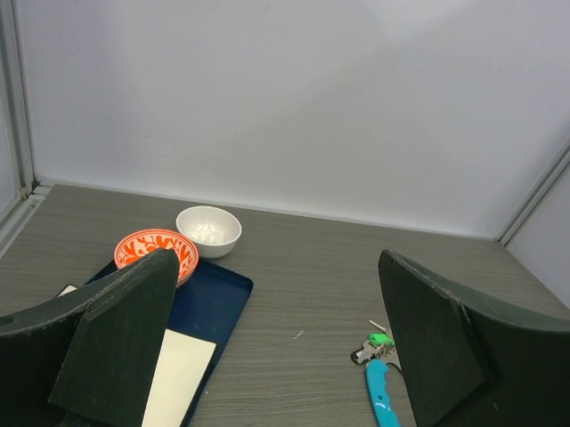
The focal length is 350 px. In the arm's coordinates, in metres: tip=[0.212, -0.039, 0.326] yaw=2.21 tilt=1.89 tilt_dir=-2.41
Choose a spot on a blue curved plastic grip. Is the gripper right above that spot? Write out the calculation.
Blue curved plastic grip: pixel (377, 369)
Spot straight below the gripper: below the picture
Gap right in the picture ≈ 0.223 m
Gap up in the picture ≈ 0.191 m
Picture right, in the arm's axes = (cos(yaw), sin(yaw)) = (cos(2.21), sin(2.21)) = (-0.597, 0.803)
Picture up, in the arm's axes = (-sin(yaw), cos(yaw)) = (-0.803, -0.597)
Move = gap right · picture right + gap up · picture up = 0.223 · (-0.597, 0.803) + 0.191 · (-0.803, -0.597) = (-0.287, 0.065) m
New position = tip + move = (0.212, -0.039) + (-0.287, 0.065) = (-0.075, 0.026) m
Distance to move = √((-0.287)² + 0.065²) = 0.294 m
Lined up (within 0.02 m)? 0.294 ≥ 0.02, so no
